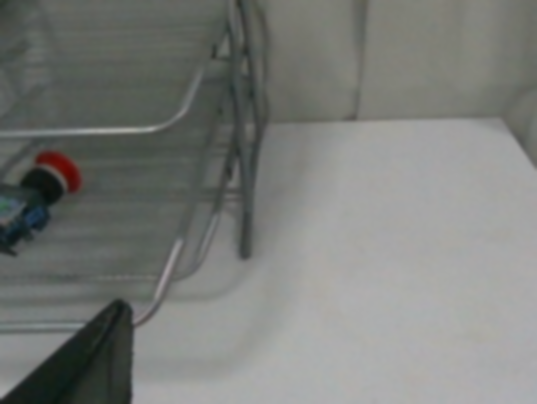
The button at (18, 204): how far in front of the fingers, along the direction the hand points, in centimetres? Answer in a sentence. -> Along the gripper's pointing direction, the button at (18, 204) lies ahead of the fingertips by 27.3 cm.
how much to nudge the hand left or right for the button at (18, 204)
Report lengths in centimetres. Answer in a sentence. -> For the fingers to line up with the button at (18, 204), the hand should shift 21.3 cm to the left.
